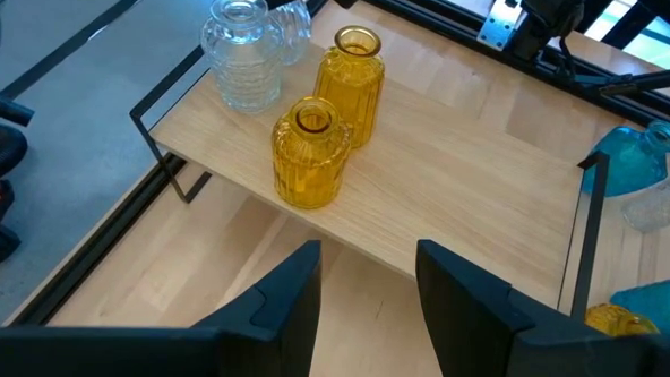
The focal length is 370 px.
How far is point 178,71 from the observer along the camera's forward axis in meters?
0.342

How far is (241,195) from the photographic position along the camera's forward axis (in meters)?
0.488

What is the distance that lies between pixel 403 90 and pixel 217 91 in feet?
0.657

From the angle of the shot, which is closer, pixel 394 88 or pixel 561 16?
pixel 394 88

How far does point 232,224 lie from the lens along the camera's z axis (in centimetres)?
46.9

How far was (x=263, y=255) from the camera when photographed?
1.493ft

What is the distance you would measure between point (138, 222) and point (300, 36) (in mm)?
300

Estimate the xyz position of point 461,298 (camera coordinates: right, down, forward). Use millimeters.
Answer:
(26, 23, 76)

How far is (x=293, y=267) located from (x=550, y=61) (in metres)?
0.753

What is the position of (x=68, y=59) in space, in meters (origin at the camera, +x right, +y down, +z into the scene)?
(-1.161, -0.562, 1.578)

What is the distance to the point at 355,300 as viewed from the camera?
17.39 inches

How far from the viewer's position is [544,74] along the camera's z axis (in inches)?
25.74

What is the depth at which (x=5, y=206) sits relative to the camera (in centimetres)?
114.4

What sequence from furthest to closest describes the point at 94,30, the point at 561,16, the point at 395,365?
the point at 94,30 > the point at 561,16 > the point at 395,365

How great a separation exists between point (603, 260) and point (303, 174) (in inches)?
18.63

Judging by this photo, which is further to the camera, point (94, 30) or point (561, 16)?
point (94, 30)

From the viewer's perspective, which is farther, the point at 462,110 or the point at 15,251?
the point at 15,251

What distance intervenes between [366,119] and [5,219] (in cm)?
148.7

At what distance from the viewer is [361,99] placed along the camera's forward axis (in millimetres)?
307

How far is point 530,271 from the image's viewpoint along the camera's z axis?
12.89 inches

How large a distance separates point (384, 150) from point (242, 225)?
0.698 ft

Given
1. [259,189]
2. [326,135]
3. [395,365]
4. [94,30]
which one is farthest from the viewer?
[94,30]

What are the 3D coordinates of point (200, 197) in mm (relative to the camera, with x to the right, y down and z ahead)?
(-176, 12, 481)
